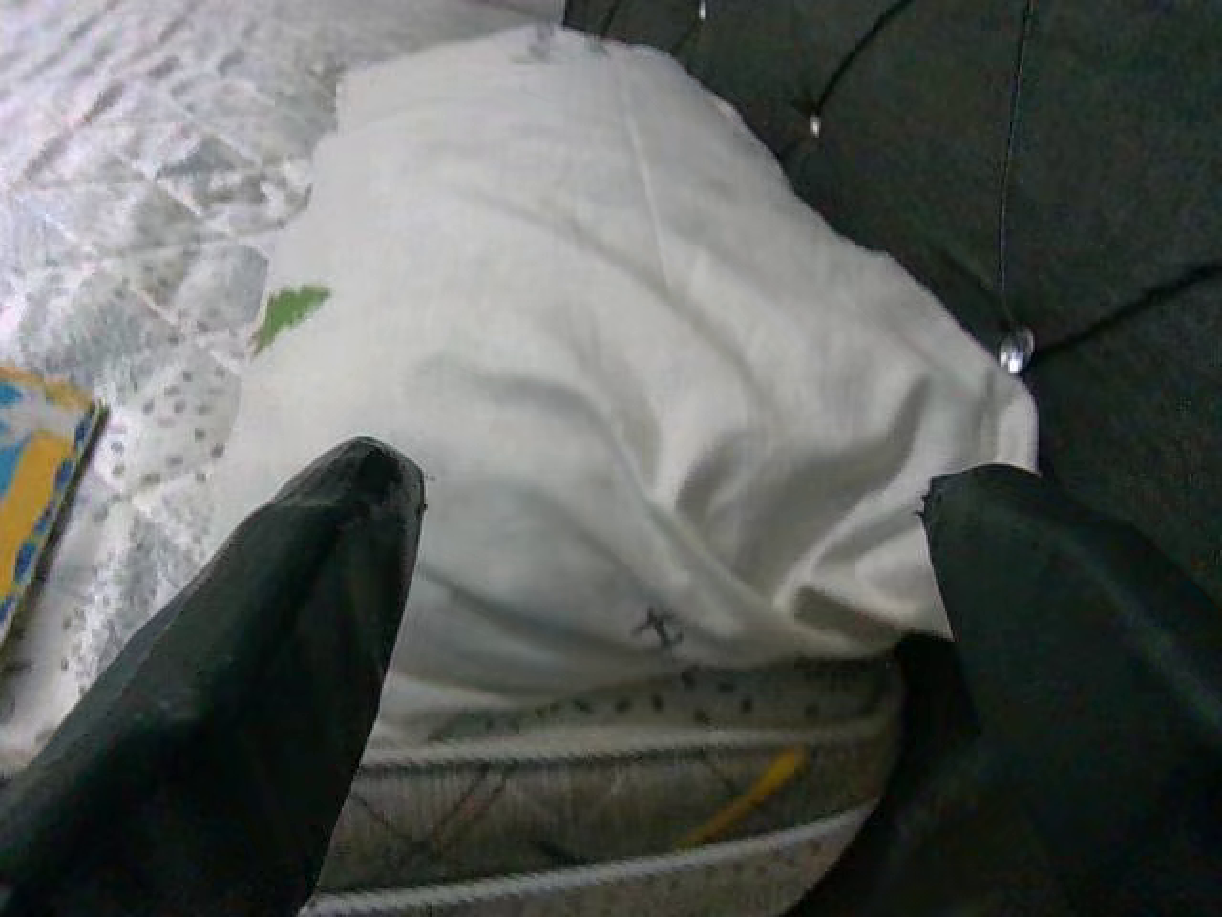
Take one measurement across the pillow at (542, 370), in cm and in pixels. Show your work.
True size ≈ 31.0 cm
Edge pixels: (237, 427), (932, 298)
Size in the image = √((932 − 237)² + (427 − 298)²) = 707 px
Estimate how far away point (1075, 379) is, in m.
0.32
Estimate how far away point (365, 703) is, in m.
0.08
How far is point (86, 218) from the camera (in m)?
0.55
